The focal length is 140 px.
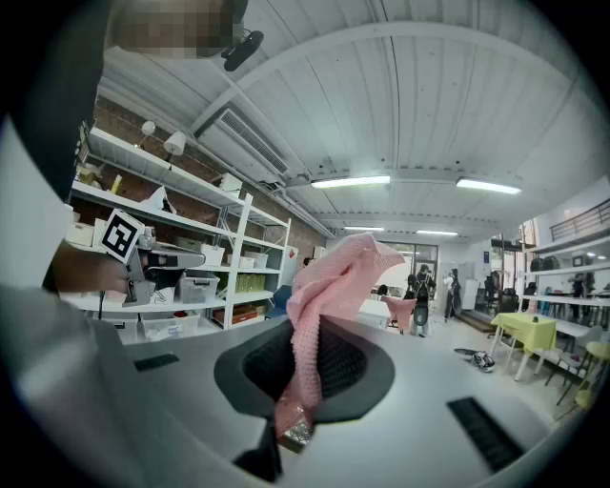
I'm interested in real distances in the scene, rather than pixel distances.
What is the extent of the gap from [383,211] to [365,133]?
249.0 cm

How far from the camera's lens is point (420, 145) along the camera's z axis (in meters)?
1.359

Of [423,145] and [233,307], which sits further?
[233,307]

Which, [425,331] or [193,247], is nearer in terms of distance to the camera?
[193,247]

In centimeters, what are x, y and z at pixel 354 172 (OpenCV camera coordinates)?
(79.5, -125.1, 230.3)

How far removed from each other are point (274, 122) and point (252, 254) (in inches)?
72.95

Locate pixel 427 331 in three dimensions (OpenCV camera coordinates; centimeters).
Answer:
(265.1, 194.0, 236.3)

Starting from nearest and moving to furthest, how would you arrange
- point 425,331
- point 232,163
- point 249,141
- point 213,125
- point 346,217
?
point 213,125
point 249,141
point 232,163
point 425,331
point 346,217

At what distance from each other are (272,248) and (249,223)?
63.0 centimetres

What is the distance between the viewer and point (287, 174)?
105.31 inches

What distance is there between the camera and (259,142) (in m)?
1.602

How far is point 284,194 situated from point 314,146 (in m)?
1.169

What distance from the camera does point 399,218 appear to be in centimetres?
348.2

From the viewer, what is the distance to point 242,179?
2.326 metres

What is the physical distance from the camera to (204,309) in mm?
1752

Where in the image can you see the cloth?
(333, 276)

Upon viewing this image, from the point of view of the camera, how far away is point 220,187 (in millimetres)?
1501

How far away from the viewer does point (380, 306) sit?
1.718 m
